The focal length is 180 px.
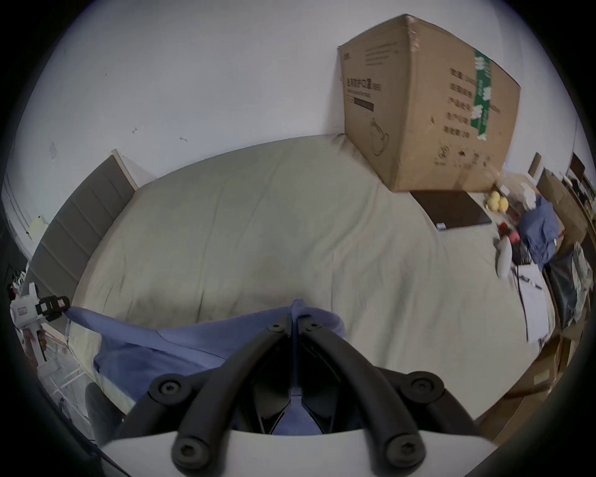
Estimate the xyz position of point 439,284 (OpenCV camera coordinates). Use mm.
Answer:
(272, 88, 262)

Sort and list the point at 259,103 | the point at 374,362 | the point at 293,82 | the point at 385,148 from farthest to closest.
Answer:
the point at 259,103 → the point at 293,82 → the point at 385,148 → the point at 374,362

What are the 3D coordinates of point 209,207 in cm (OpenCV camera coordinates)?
(-28.1, -10.0, 51.3)

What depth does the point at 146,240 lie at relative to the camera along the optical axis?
0.47 meters

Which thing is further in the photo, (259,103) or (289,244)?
(259,103)

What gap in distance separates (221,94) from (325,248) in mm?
914

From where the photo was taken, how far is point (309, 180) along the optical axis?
529mm

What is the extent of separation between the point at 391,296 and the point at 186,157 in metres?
1.20

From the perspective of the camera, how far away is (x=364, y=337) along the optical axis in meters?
0.23

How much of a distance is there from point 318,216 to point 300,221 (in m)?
0.04

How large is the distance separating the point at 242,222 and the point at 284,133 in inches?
26.37

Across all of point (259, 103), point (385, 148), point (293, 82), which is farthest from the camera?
point (259, 103)

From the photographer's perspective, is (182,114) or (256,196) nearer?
(256,196)

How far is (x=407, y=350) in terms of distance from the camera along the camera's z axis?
20.6 cm

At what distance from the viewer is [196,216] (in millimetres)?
493

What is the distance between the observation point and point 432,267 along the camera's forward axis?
28.7cm

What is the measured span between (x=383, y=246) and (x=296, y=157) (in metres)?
0.50

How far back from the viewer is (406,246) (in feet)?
1.08

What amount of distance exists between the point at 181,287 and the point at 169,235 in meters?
0.23

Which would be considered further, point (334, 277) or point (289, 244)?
point (289, 244)

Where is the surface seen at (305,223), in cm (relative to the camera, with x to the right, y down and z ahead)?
(1.8, -3.6, 40.7)

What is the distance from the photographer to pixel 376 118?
443 millimetres

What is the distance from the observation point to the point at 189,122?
71.9 centimetres
